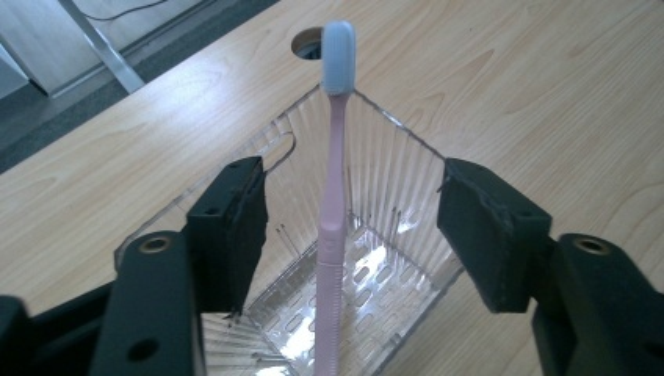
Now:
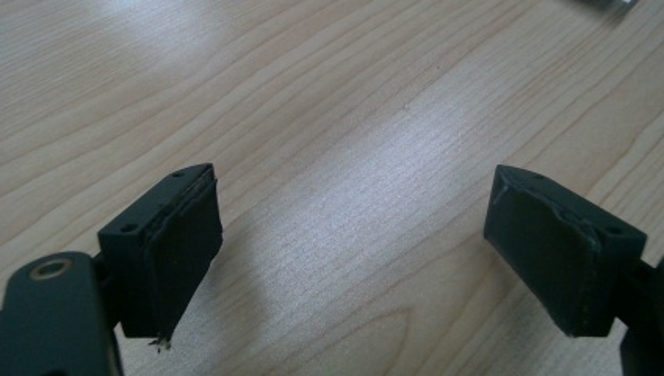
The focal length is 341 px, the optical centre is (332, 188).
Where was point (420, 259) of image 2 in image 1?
out of view
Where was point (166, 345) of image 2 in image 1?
on the gripper
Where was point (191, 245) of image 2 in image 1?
on the gripper
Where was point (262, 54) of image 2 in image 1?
out of view
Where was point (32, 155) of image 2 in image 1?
out of view
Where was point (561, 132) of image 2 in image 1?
out of view
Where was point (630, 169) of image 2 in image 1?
out of view
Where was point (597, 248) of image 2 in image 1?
on the gripper
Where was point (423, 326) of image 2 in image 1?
out of view
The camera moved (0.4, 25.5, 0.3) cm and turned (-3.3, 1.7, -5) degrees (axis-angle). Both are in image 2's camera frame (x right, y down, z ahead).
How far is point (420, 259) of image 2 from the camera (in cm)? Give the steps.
Same point in image 1: out of view, so can't triangulate
Estimated depth: about 10.6 cm
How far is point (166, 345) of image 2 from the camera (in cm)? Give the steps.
Same point in image 1: it moves with the camera, so can't triangulate
Estimated depth: about 9.4 cm
